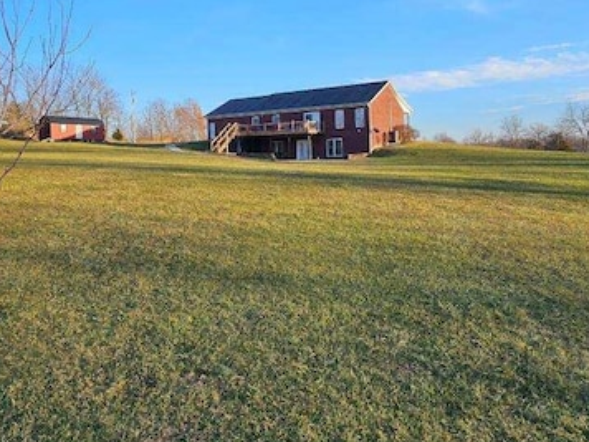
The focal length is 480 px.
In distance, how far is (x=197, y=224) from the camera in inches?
306

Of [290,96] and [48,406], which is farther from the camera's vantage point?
[290,96]

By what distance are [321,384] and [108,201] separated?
23.6 feet

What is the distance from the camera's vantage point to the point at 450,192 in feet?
40.5

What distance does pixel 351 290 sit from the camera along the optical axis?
519 centimetres

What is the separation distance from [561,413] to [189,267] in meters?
3.93

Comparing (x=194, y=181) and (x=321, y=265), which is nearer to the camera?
(x=321, y=265)

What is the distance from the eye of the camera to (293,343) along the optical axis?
4031 millimetres

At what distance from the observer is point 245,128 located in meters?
37.3

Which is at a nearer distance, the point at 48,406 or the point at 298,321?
the point at 48,406

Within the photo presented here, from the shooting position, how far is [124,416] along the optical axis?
122 inches

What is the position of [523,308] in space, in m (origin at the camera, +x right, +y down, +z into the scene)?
(2.23, 0.82, 4.82)

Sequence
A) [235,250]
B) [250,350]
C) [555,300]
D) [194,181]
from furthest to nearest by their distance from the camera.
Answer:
1. [194,181]
2. [235,250]
3. [555,300]
4. [250,350]

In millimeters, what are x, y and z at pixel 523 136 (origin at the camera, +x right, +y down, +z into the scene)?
(25887, -9671, 53460)

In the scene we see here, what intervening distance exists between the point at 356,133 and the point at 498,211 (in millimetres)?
25380

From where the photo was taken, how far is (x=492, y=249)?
6.95 m

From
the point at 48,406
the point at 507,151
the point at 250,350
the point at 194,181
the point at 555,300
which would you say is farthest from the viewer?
the point at 507,151

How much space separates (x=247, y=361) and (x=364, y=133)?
104ft

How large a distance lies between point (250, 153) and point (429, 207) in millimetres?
29102

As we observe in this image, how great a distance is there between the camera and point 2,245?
626cm

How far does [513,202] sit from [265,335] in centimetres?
880

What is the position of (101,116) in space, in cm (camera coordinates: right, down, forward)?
(-2141, -1176, 5315)

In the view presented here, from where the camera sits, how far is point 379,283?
17.8ft
